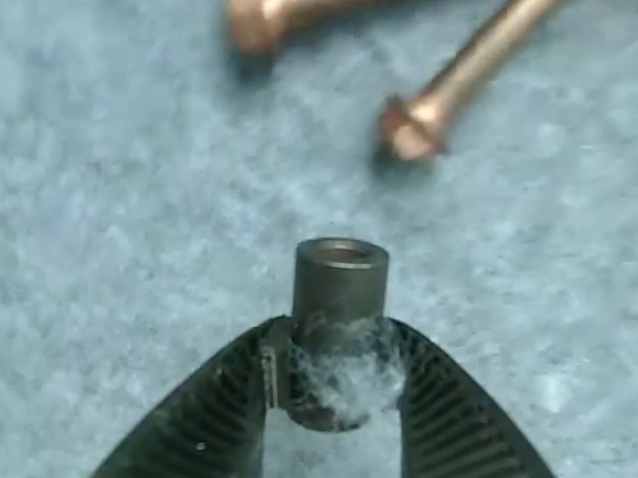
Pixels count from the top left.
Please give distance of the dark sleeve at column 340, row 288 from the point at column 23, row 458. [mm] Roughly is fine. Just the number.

132

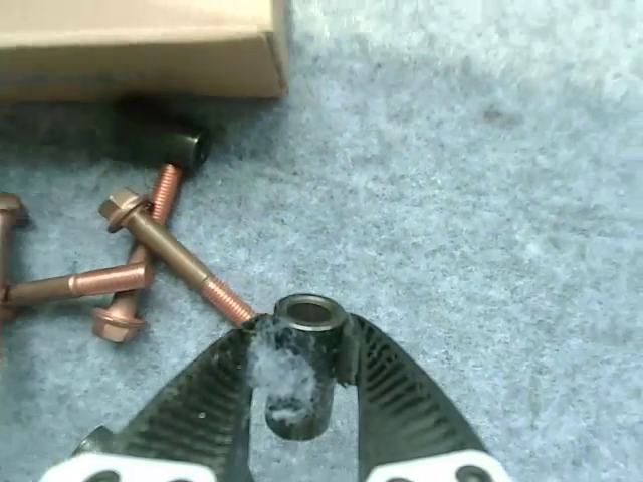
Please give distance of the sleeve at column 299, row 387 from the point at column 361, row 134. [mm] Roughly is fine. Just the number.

111

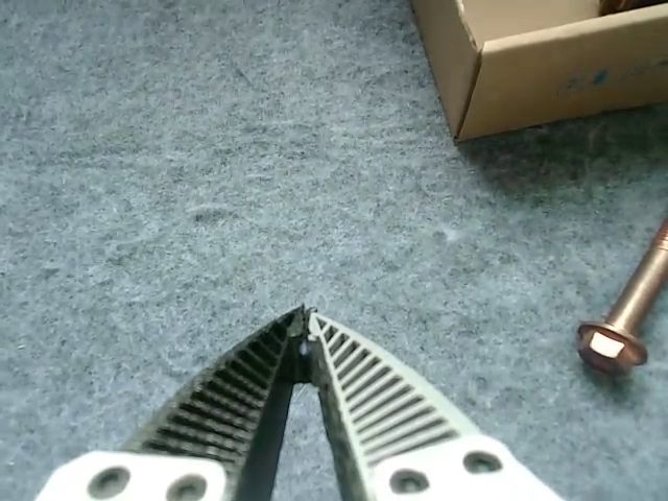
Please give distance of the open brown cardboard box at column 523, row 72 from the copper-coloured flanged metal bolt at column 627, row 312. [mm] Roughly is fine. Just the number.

83

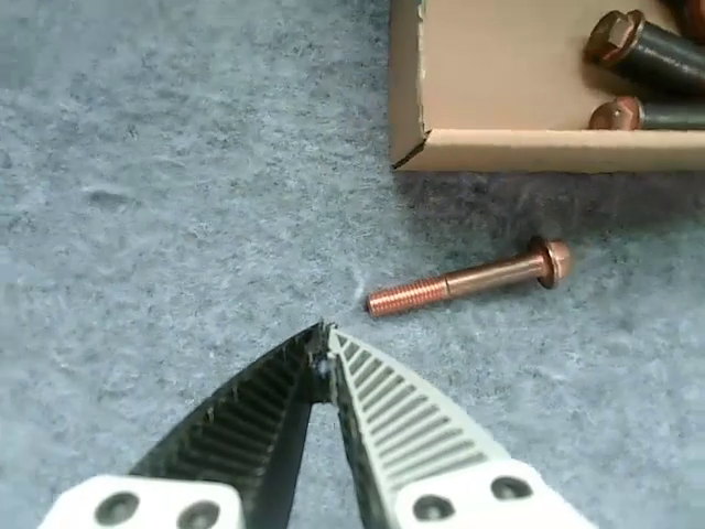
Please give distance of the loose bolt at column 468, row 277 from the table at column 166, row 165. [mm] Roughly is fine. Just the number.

116

